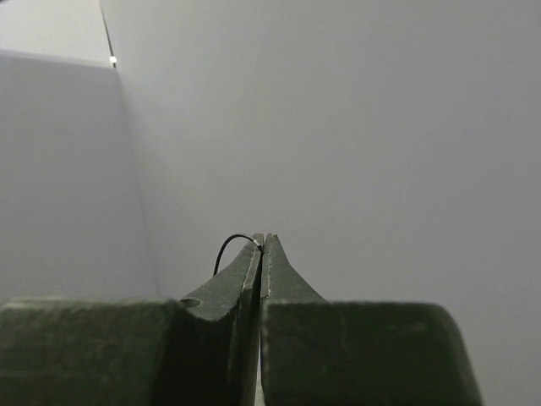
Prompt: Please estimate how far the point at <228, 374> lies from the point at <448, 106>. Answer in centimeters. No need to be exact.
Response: 62 centimeters

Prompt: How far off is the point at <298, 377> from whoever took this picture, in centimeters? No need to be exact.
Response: 3 centimeters

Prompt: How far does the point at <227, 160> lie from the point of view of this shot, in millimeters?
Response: 836 millimeters

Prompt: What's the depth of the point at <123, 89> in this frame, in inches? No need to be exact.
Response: 38 inches

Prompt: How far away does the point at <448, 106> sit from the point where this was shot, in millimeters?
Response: 568 millimeters

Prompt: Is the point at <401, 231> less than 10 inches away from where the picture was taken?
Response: nope

